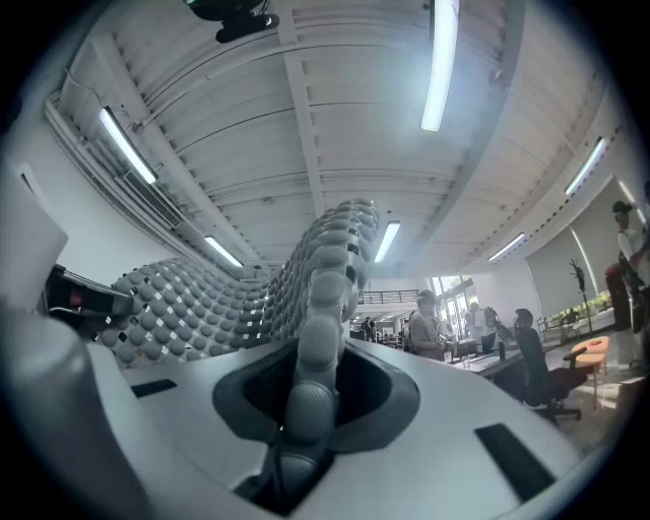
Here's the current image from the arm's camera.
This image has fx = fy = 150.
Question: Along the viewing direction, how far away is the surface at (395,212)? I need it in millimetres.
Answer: ~2163 mm

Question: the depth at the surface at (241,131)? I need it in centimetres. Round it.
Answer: ~116 cm

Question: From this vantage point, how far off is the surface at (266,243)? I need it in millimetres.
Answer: ~3011 mm

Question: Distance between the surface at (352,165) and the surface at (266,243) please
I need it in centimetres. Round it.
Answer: ~221 cm

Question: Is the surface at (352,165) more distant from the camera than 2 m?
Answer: no

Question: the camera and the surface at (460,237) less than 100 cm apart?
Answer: no

